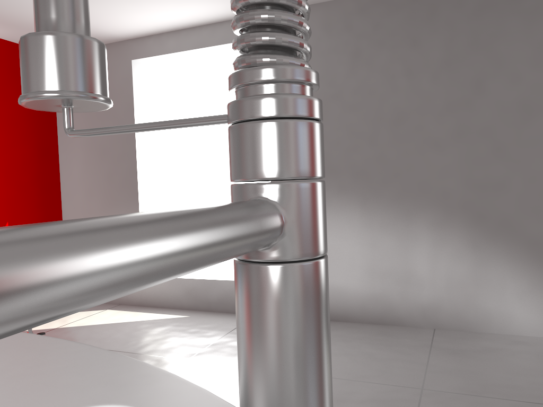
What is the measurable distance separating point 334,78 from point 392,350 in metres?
2.11

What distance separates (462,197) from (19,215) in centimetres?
396

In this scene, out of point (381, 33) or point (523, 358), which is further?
point (381, 33)

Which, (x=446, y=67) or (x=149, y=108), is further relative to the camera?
(x=149, y=108)

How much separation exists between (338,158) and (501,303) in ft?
5.29

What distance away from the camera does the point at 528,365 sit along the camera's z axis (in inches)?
111

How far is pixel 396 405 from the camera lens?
94.1 inches

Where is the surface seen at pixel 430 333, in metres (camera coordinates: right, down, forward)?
(1.18, 0.96, 3.48)

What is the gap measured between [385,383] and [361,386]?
14 cm

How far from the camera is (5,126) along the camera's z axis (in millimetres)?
4380

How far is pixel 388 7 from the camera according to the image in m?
3.60

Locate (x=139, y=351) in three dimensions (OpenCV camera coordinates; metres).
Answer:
(-0.94, 1.05, 3.35)

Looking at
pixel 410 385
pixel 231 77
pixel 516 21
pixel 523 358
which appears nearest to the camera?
pixel 231 77

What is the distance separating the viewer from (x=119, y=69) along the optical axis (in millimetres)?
4589

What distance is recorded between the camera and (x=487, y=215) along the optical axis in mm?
3406

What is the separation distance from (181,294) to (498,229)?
279cm

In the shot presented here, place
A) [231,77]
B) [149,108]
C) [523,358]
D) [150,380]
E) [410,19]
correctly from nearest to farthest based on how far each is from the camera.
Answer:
1. [231,77]
2. [150,380]
3. [523,358]
4. [410,19]
5. [149,108]

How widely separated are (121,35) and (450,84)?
9.74 ft

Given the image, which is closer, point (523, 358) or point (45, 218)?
point (523, 358)

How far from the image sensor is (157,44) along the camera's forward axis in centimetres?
441

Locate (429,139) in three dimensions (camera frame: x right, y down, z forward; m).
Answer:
(1.18, -0.48, 3.53)

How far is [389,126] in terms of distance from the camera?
3.64 meters

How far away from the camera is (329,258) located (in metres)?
3.87
